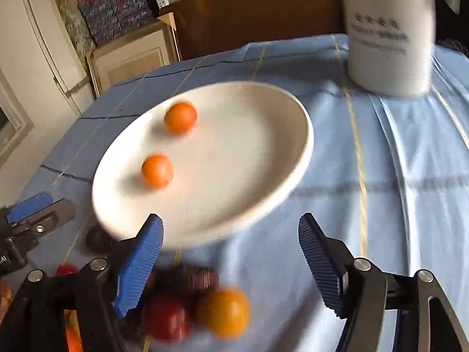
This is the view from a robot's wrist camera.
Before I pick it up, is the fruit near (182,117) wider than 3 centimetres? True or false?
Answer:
True.
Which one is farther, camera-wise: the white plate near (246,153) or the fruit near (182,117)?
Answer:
The farther one is the fruit.
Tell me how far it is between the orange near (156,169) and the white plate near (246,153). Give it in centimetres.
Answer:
roughly 10 centimetres
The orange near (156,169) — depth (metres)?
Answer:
The orange near (156,169) sits about 0.24 metres away.
